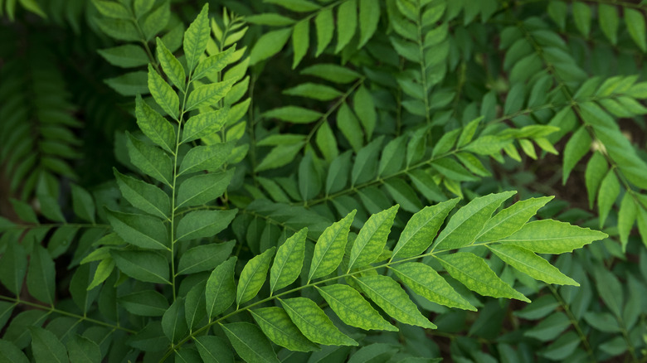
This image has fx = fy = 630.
Report the depth value at the light green leaflet at (552, 237). Use meters.
=> Approx. 0.241m.
I wonder if the spot at (126, 257) is further away from the camera than the spot at (499, 225). Answer yes or no.
=> Yes.
How far is the spot at (516, 239) to the light green leaflet at (552, 237)? Use meters.
=> Approx. 0.013m.
Say the depth of the spot at (516, 239). Use meters.
=> Approx. 0.244m.
Tell me the distance from the viewpoint to the spot at (557, 239). Use meters.
=> Approx. 0.240m.
Kindly provide the distance between the spot at (557, 239) and the spot at (499, 225). Use meters.
=> Approx. 0.022m.
